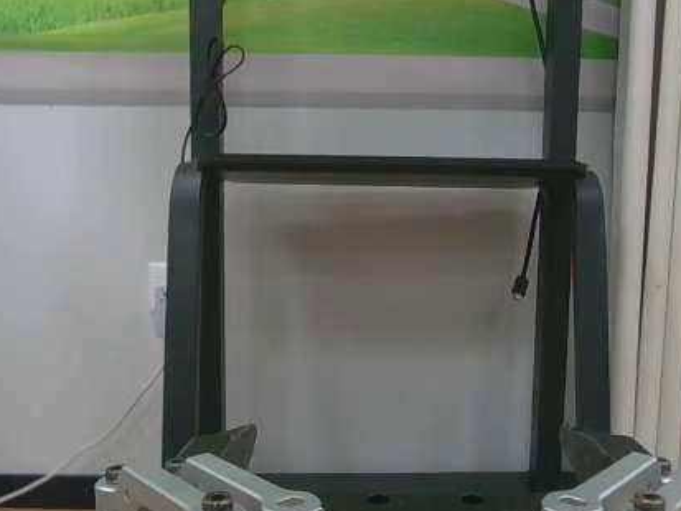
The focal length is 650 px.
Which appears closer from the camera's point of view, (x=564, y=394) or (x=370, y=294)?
(x=564, y=394)

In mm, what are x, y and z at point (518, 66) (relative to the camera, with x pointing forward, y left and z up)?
(1053, -291, 308)

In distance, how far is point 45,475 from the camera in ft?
3.688

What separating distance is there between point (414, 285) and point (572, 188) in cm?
33.3

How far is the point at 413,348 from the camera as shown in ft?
3.575

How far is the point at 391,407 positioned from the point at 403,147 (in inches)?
17.35

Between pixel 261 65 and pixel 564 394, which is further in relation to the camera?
pixel 261 65

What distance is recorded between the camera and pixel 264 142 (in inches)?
42.54

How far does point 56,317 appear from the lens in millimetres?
1111

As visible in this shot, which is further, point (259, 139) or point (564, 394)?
point (259, 139)

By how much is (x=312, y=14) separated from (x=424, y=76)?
0.675ft

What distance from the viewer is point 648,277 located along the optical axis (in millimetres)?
920

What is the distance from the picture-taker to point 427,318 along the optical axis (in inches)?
42.72

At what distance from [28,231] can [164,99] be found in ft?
1.037

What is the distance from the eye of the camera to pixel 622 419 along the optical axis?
0.932 metres

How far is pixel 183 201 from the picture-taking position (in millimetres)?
826

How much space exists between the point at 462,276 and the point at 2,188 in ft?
2.547

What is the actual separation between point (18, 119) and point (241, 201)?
0.385 meters

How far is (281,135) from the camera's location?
1.078 meters

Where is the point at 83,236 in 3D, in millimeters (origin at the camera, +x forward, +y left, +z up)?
(1100, 426, 30)

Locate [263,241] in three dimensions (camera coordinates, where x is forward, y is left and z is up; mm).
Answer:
(1089, 128, 22)
